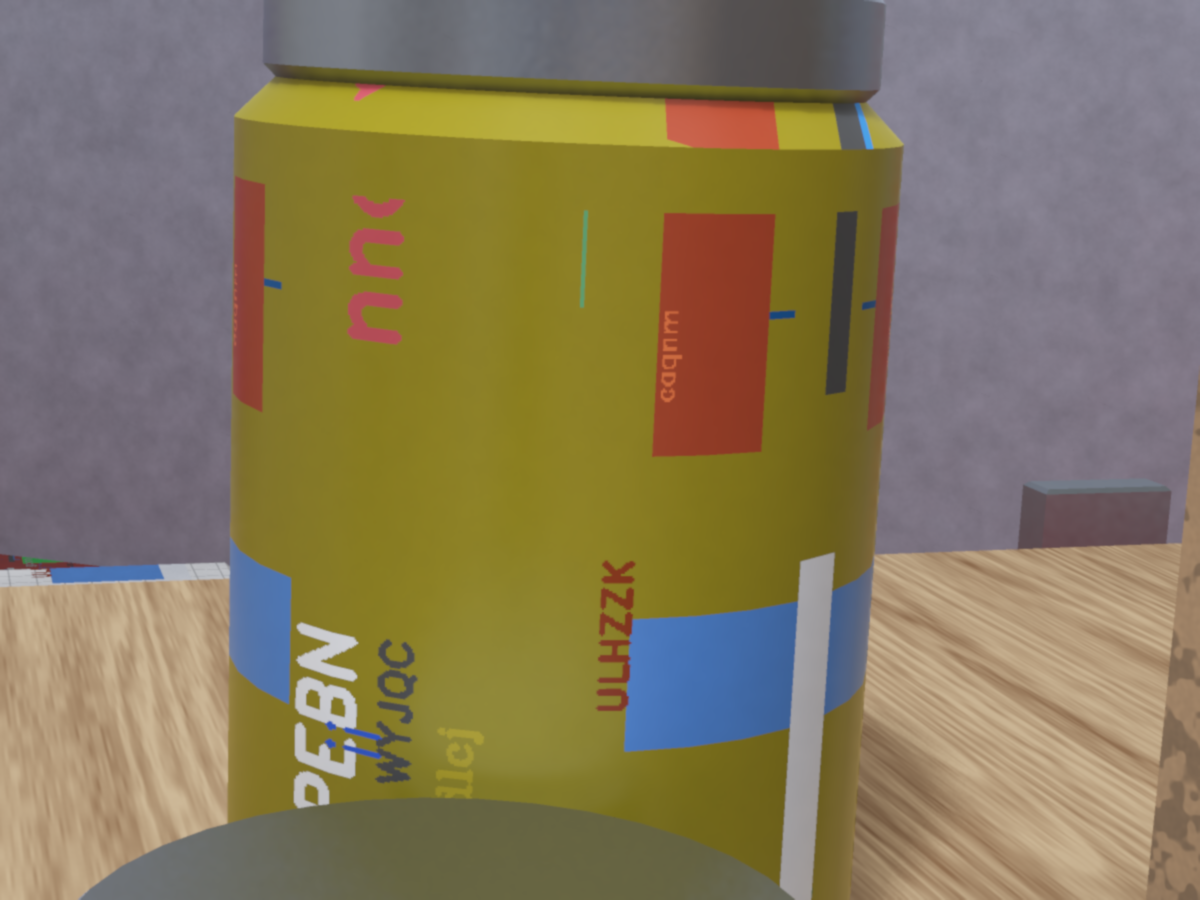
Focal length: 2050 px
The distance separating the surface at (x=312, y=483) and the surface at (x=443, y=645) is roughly 2.6 cm.
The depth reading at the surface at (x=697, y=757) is 25.1 cm.
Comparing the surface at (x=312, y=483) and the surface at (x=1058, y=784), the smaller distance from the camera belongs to the surface at (x=312, y=483).
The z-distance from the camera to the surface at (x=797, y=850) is 26.5 cm.
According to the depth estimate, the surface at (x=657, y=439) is 24.1 cm from the camera.
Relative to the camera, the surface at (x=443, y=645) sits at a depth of 24.5 cm.
